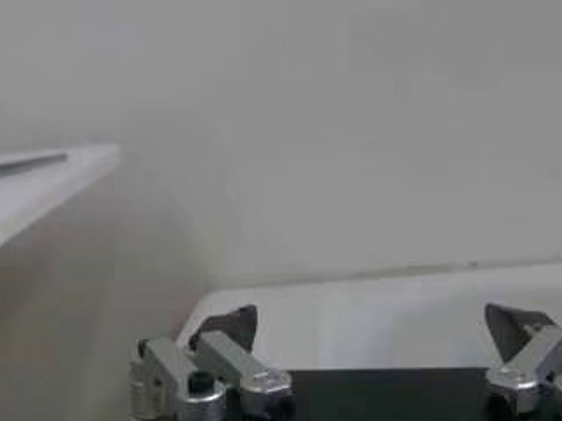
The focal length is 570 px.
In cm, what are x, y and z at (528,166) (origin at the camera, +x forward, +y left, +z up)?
(65.2, -29.5, 5.3)

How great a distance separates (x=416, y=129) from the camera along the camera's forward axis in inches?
25.70

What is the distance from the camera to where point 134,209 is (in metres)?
0.726

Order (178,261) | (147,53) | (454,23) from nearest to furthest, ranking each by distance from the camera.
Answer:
(454,23) → (147,53) → (178,261)

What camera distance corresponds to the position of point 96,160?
582 mm

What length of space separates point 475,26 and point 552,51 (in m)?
0.092

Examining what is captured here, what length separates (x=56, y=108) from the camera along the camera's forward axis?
69.2 centimetres

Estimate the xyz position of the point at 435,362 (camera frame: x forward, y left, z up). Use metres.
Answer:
(0.532, -0.147, -0.143)

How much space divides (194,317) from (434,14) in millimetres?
443

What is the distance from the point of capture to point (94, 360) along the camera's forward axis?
2.650 ft

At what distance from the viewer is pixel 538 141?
0.641 meters

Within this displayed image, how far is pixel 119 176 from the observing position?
71.3 centimetres

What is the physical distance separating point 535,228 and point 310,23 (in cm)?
36.6

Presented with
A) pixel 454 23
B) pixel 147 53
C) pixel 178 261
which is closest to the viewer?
pixel 454 23

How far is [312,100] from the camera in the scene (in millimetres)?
655

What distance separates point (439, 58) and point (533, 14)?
11.3 centimetres

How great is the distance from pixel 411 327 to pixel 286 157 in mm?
243

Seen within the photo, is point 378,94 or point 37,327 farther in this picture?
point 37,327

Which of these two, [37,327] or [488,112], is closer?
[488,112]

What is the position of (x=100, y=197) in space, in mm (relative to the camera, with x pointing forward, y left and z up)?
(726, 218, 17)

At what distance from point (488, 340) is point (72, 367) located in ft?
1.824

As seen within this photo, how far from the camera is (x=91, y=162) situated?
57.4cm

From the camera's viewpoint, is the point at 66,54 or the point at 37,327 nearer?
the point at 66,54
